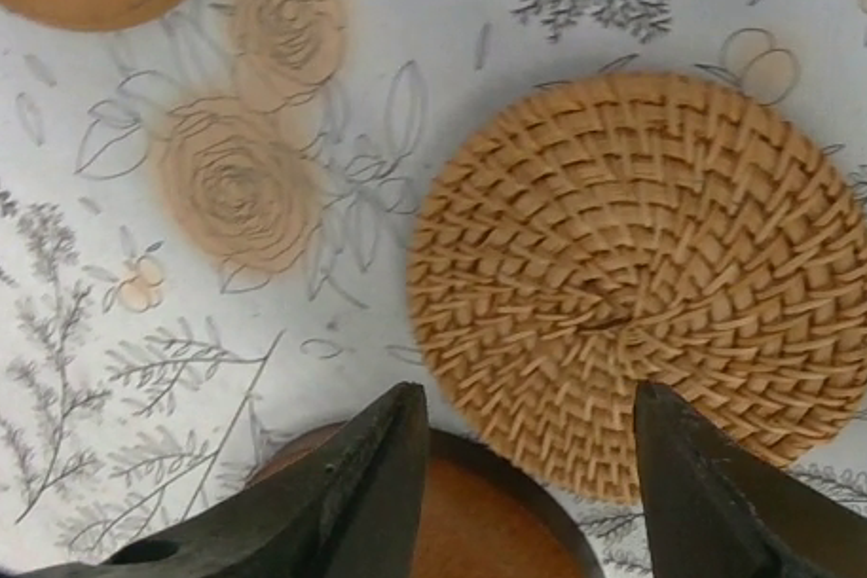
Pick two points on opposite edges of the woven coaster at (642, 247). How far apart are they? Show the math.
Actual size ≈ 9.8 cm
Edge pixels: (416, 337), (866, 229)
Apparent size = √((866 - 416)² + (337 - 229)²) = 463 px
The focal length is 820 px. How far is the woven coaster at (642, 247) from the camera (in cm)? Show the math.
Distance from the camera = focal length · actual size / apparent size = 820 · 9.8 / 463 = 17.4 cm
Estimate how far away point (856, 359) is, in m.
0.16
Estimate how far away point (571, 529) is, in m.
0.20
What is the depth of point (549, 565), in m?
0.20
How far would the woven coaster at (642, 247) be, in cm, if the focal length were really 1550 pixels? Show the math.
Distance from the camera = focal length · actual size / apparent size = 1550 · 9.8 / 463 = 32.8 cm
